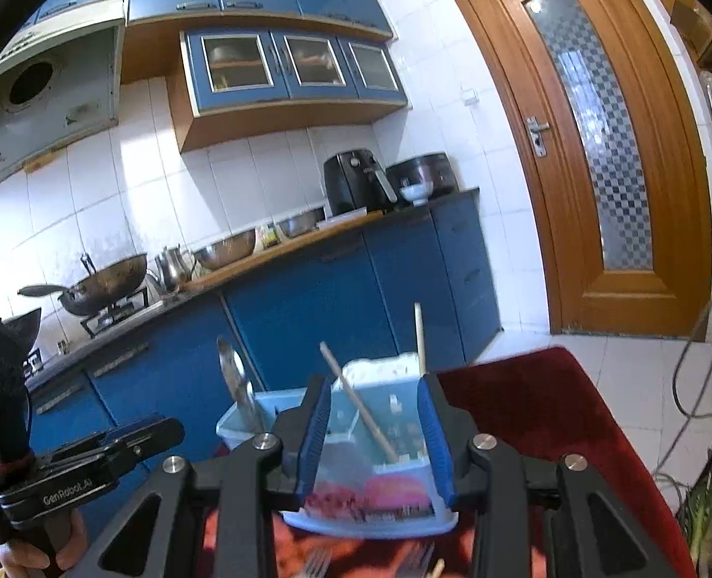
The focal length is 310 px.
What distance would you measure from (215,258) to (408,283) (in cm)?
65.4

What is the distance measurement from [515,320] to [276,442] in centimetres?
171.8

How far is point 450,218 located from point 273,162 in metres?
0.833

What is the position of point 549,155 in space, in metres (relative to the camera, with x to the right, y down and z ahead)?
(0.828, -0.596, 1.085)

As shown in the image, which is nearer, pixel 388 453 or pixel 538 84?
pixel 388 453

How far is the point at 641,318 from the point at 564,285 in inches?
17.20

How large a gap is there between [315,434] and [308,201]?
4.749 feet

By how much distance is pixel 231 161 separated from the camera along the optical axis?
1197 millimetres

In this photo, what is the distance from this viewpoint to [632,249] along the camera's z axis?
0.952 metres

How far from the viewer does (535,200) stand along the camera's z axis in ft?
3.998

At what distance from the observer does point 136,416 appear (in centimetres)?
53.8

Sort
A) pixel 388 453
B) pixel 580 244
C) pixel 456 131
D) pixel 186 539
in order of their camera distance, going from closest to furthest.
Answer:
pixel 186 539, pixel 388 453, pixel 580 244, pixel 456 131

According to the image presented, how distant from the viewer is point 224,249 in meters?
0.831

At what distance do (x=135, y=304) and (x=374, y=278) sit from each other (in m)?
0.768

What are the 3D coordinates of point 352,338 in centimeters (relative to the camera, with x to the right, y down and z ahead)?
(-1.0, 15.0, 94.6)

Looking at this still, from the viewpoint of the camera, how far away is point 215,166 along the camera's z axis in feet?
3.775

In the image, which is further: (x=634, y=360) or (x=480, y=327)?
(x=480, y=327)

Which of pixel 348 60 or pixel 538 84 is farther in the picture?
pixel 348 60

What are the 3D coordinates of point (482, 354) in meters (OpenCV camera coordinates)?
(0.640, 0.328, 1.473)

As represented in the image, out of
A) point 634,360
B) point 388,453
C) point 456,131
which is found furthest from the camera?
point 456,131

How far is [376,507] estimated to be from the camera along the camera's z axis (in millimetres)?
214

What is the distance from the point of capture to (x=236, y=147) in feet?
3.953

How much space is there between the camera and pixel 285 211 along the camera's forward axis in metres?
1.365
